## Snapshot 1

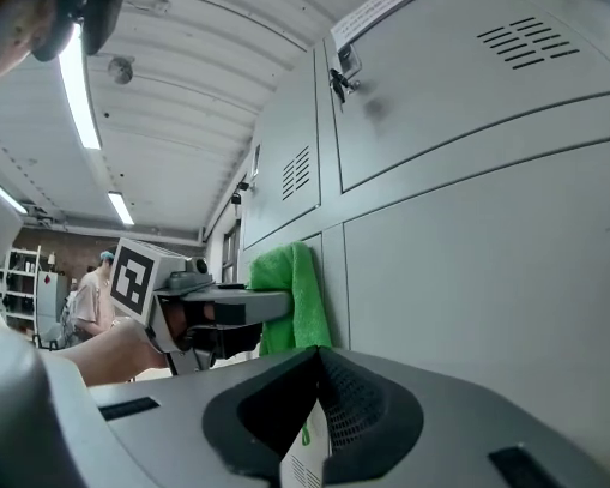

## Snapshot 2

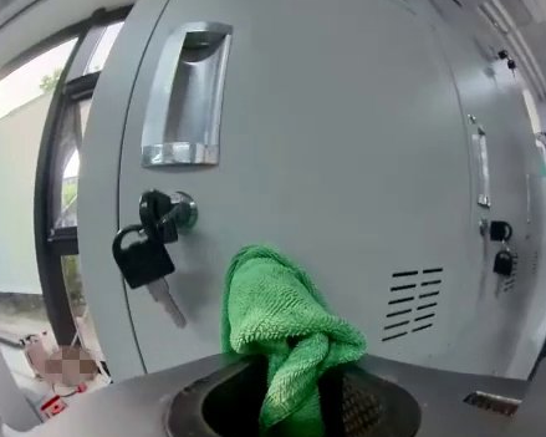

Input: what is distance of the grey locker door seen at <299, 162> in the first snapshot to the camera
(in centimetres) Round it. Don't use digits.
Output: twenty-six centimetres
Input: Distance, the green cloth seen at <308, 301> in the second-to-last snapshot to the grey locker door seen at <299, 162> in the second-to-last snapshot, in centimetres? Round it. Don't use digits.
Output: twenty centimetres
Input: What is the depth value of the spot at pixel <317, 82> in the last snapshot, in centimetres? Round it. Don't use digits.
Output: sixteen centimetres
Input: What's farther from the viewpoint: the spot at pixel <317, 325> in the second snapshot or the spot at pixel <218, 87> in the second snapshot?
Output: the spot at pixel <218, 87> in the second snapshot
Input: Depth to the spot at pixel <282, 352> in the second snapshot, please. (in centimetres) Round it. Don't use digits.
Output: eight centimetres
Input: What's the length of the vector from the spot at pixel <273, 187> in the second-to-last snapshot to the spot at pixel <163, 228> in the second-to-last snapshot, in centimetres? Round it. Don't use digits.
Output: four hundred fifty-five centimetres
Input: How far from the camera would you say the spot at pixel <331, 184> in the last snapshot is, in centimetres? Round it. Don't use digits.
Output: sixteen centimetres
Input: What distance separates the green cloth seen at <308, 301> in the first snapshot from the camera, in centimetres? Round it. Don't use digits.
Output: sixteen centimetres
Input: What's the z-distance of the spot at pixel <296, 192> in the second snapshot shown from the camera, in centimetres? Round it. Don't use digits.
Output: fifteen centimetres
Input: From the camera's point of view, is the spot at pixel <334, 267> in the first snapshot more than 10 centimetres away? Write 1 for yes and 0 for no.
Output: 1
